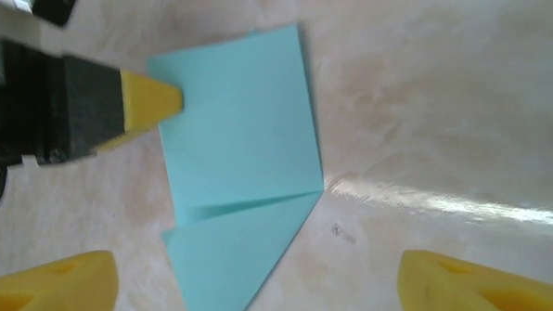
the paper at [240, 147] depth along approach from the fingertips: 120 mm
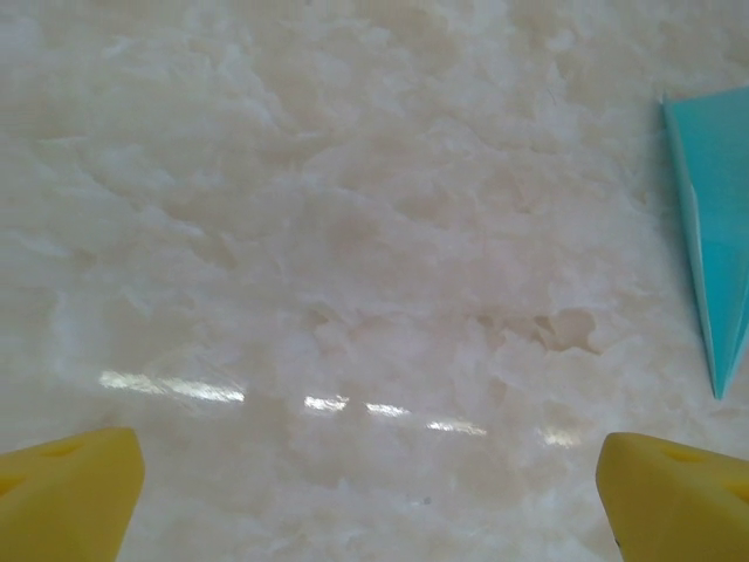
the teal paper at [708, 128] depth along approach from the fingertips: 236 mm
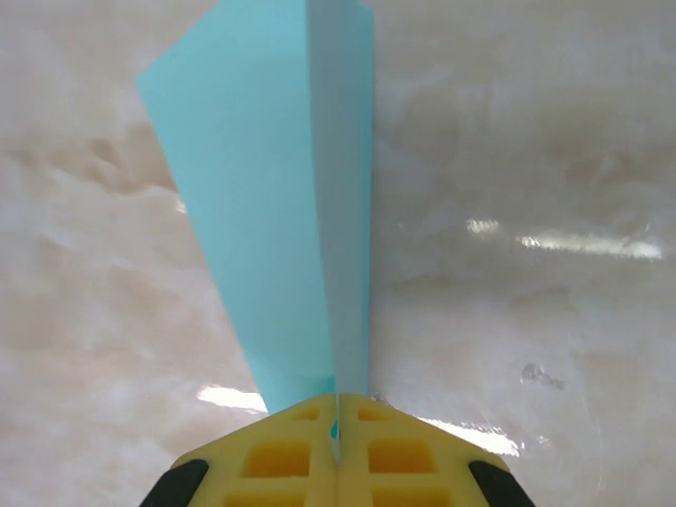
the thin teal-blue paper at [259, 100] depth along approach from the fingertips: 89 mm
